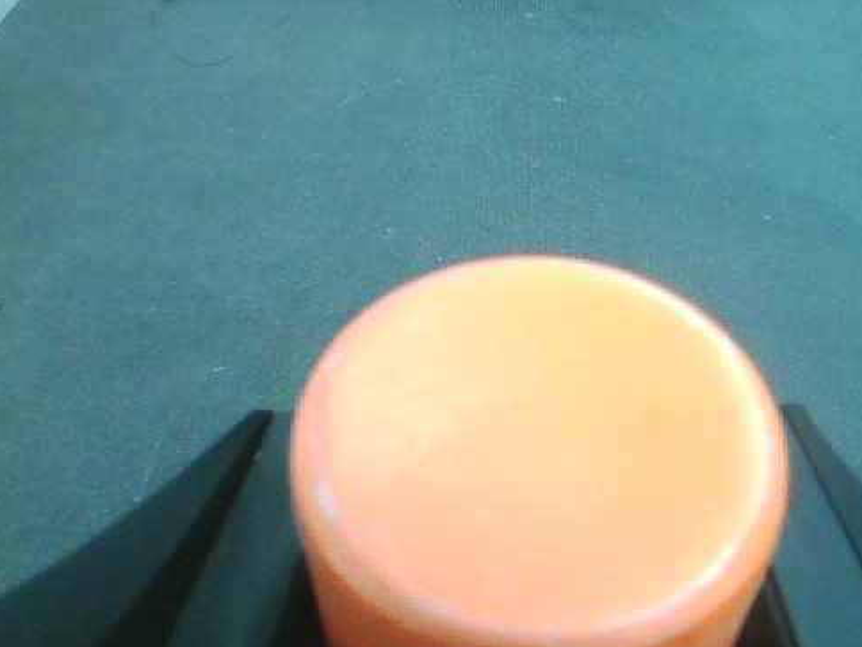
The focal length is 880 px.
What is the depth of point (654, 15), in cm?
73.4
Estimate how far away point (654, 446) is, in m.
0.08
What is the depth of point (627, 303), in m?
0.10
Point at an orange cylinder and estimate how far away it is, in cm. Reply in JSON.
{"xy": [538, 450], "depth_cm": 8.0}
